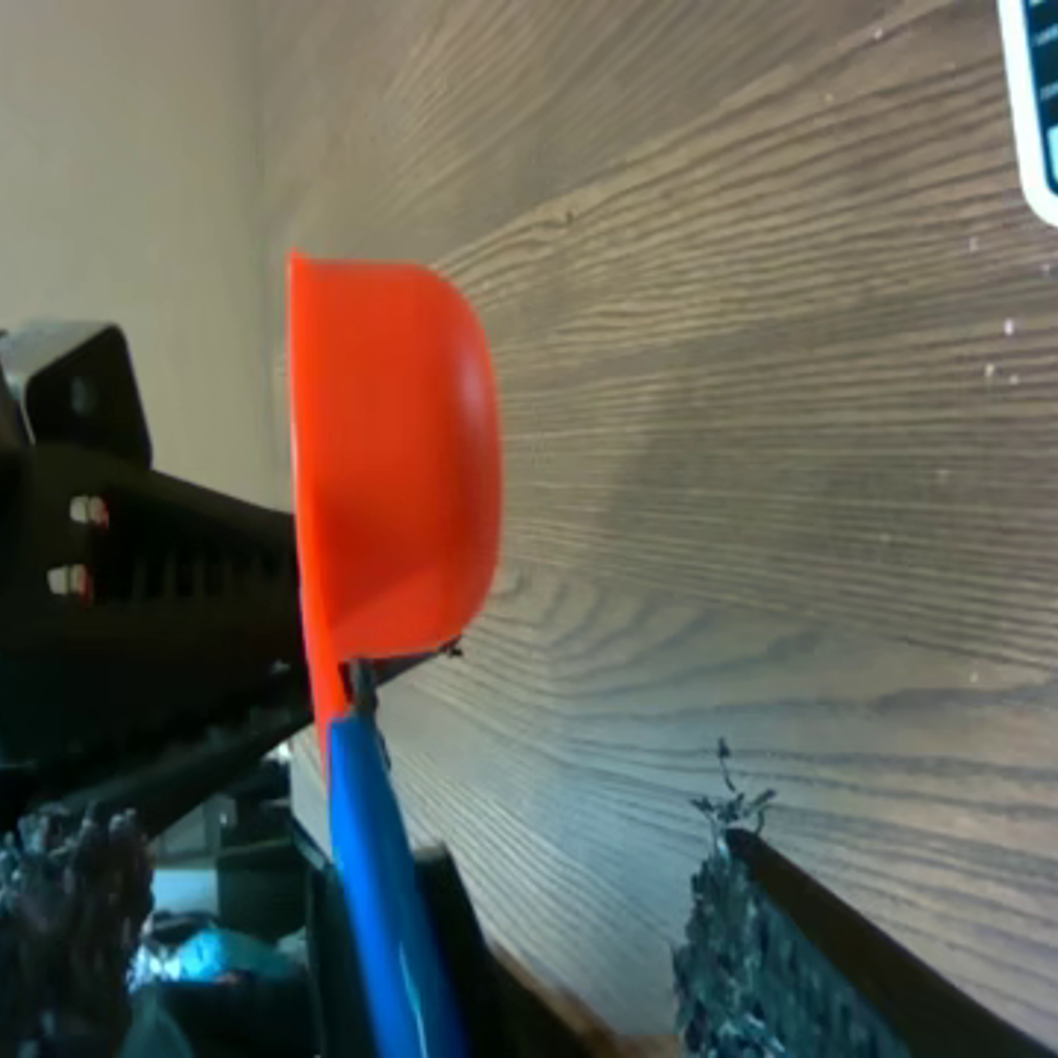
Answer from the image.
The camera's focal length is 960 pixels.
Check the length of the orange scoop at (389,354).
A. 11.3 in
B. 3.8 in
C. 6.6 in
D. 2.2 in
D.
Give the depth of the orange scoop at (389,354) relative to the camera.
A. 2.5 in
B. 5.2 in
B.
Width across the orange scoop at (389,354), please.
A. 2.1 in
B. 1.2 in
B.
